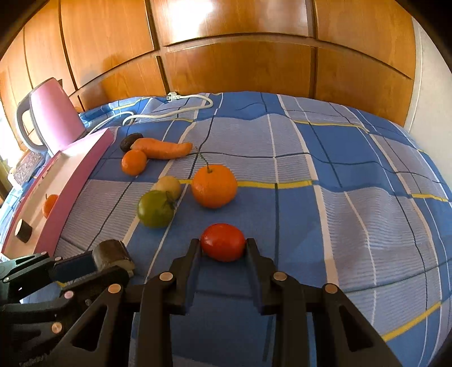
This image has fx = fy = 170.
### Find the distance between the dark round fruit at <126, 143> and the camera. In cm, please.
24.2 cm.

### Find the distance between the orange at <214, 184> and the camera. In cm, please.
14.1 cm.

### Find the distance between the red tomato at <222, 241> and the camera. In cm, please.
10.7 cm.

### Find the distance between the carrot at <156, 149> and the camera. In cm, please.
21.2 cm.

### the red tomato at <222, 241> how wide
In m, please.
0.030 m.

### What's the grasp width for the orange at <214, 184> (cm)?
3.9 cm.

